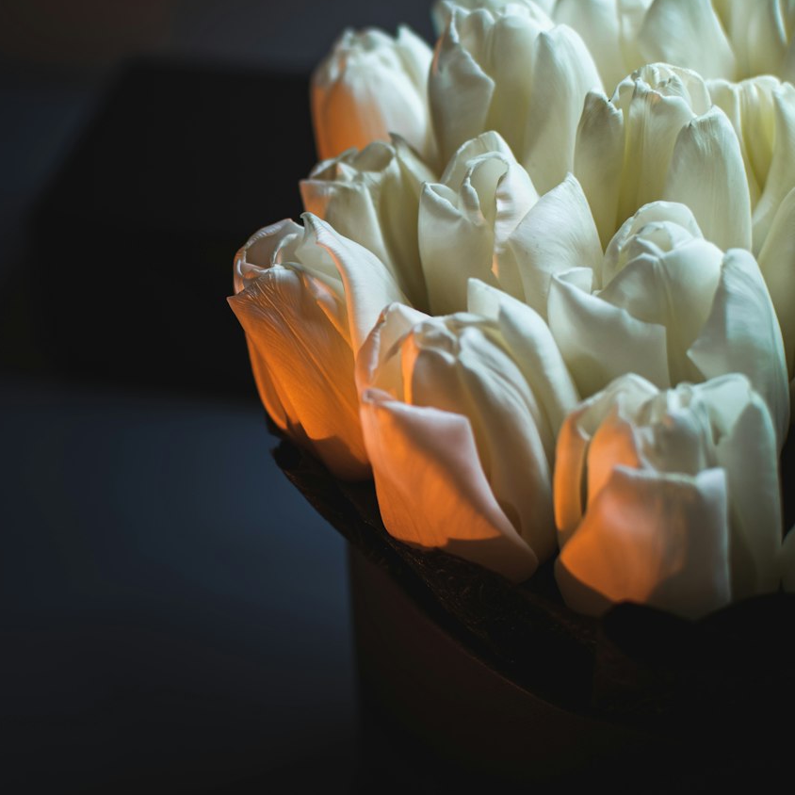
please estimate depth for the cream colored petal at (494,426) 35.6 centimetres.
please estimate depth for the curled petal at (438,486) 35.9 centimetres.
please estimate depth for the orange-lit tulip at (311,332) 38.7 centimetres.
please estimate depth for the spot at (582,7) 44.2 centimetres.
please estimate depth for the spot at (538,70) 41.2 centimetres.
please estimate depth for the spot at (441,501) 36.3 centimetres.
